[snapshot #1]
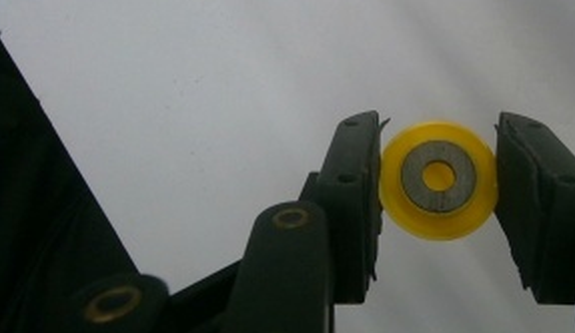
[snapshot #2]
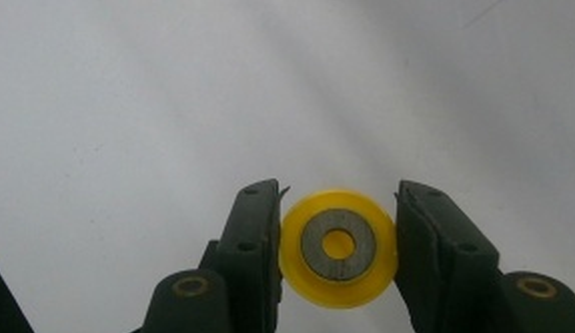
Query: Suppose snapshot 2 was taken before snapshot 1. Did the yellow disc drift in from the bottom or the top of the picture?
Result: the bottom
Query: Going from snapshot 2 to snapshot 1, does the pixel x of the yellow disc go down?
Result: no
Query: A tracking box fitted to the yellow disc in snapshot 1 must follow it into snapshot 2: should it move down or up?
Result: down
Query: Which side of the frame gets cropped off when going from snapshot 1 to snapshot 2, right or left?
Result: left
